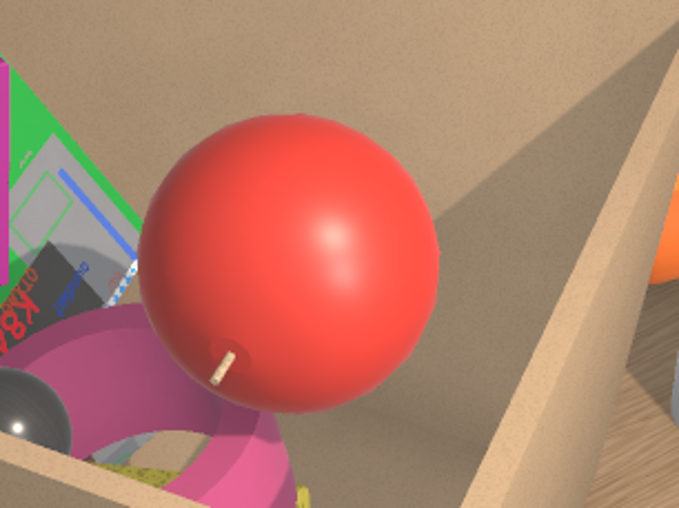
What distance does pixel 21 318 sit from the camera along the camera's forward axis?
510mm

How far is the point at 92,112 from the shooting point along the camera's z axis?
0.63 metres

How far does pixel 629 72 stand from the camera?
1.759 feet

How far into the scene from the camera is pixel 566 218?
1.889ft

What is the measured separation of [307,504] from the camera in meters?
0.51

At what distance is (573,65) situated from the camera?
542mm

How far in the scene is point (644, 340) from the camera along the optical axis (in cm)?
72.5

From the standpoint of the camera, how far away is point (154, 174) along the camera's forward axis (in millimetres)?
637
